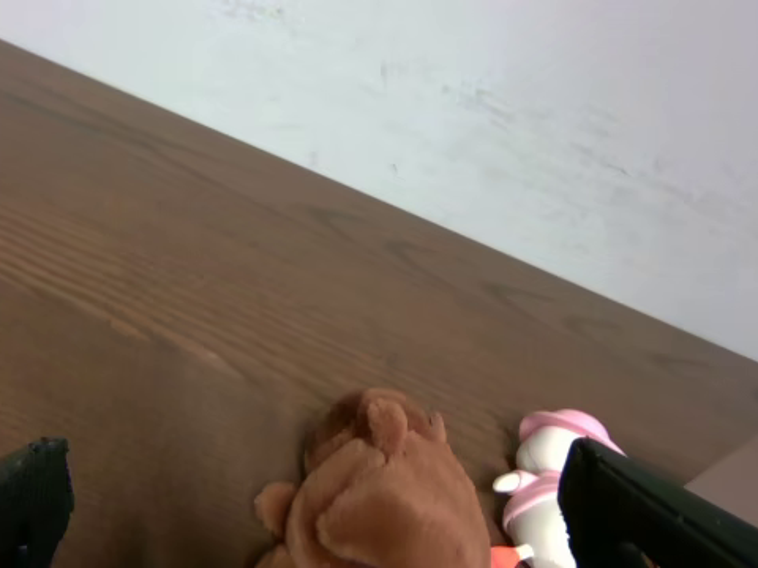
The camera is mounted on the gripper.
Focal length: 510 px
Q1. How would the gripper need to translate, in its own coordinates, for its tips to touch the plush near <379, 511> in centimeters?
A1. right: 2.6 / down: 8.0 / forward: 5.6

